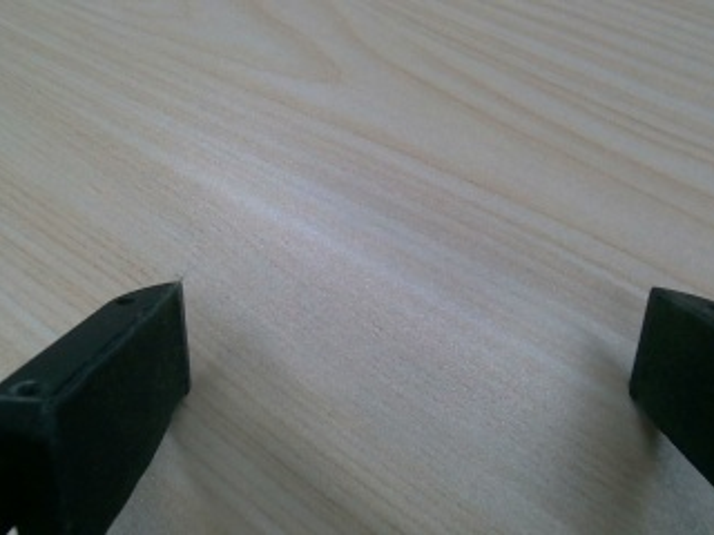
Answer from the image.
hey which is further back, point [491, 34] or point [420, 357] Point [491, 34].
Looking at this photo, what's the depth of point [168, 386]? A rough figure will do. About 8 centimeters.
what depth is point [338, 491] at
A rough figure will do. About 9 centimeters.
